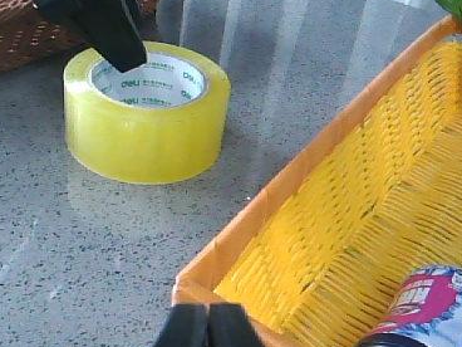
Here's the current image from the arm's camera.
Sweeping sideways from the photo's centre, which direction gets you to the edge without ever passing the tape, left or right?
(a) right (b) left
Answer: (a)
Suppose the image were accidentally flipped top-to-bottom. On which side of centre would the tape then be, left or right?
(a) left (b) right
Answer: (a)
